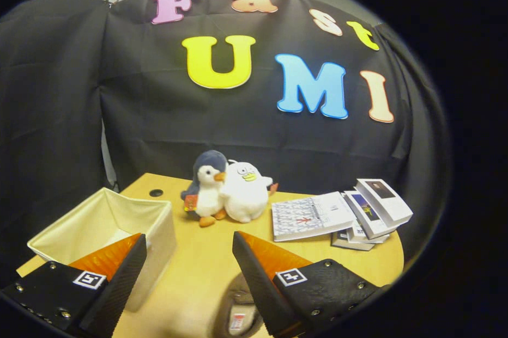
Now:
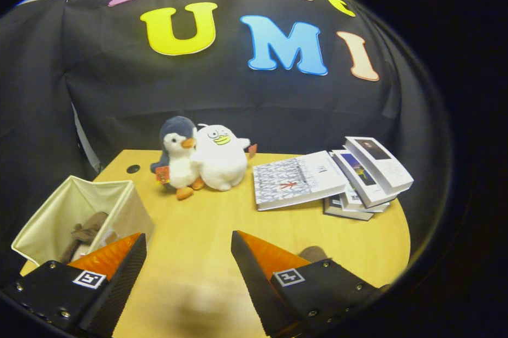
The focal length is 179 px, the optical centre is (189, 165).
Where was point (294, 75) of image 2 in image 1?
[317, 119]
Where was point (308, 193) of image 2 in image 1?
[320, 227]
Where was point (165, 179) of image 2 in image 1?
[193, 206]
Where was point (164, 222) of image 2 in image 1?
[185, 245]
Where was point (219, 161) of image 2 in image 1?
[245, 195]
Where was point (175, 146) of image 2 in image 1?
[208, 178]
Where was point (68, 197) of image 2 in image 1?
[97, 207]
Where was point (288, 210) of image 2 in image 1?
[301, 242]
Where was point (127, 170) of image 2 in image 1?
[150, 193]
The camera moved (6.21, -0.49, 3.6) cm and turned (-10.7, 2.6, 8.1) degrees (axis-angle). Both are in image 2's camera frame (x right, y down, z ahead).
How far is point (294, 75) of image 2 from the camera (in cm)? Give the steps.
Match in image 1: (317, 119)
Lens distortion: too large to triangulate
Depth by eye ≈ 53.2 cm
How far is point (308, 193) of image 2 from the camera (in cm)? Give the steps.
Match in image 1: (320, 227)
Lens distortion: too large to triangulate
Depth by eye ≈ 34.4 cm
